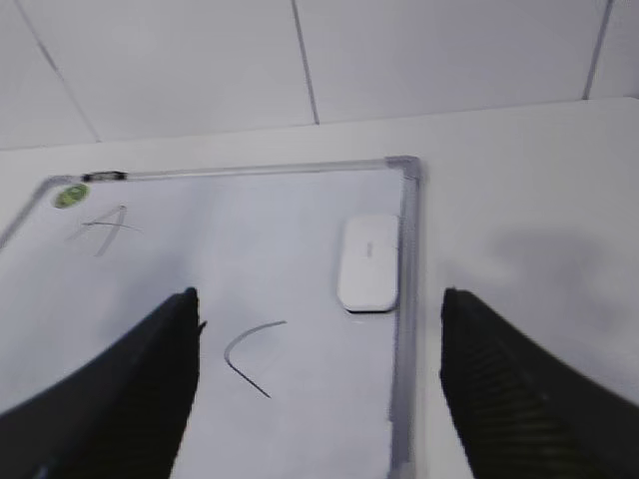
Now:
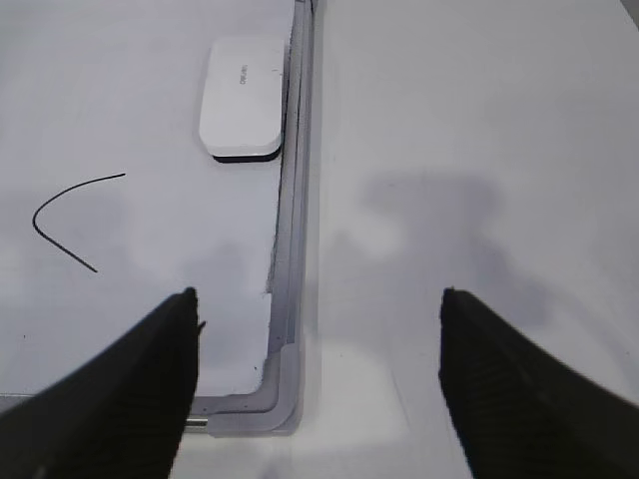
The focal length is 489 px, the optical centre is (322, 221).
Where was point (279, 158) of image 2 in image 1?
[394, 311]
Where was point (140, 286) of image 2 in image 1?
[299, 410]
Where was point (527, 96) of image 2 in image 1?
[596, 261]
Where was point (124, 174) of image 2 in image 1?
[285, 321]
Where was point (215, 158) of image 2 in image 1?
[348, 311]
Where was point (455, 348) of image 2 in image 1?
on the gripper
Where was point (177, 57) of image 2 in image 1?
[318, 226]
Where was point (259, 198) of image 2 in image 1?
[380, 343]
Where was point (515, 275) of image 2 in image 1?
hidden
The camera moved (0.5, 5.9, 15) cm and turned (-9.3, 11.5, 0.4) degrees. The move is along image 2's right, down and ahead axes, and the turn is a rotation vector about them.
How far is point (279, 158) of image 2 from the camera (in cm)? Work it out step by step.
Match in image 1: (394, 311)
Lens distortion: small
Without the rotation = (394, 311) rotated by (9.3, -11.5, -0.4) degrees = (295, 230)
Disparity in y = 230 - 158 = 72 px
Pixels from centre = 230 - 221 = 9 px
Depth = (focal length * move down - pixels from centre * move ahead) / disparity = (489 * 5.9 - 9 * 15) / 72 = (2885.1 - 135) / 72 = 2750.1 / 72 = 38.2 cm
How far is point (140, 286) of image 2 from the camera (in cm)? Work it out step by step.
Match in image 1: (299, 410)
Lens distortion: small
Without the rotation = (299, 410) rotated by (9.3, -11.5, -0.4) degrees = (203, 328)
Disparity in x = 203 - 140 = 63 px
Pixels from centre = 203 - 322 = -119 px
Depth = (focal length * move right - pixels from centre * move ahead) / disparity = (489 * 0.5 - (-119) * 15) / 63 = (244.5 - (-1785)) / 63 = 2029.5 / 63 = 32.2 cm
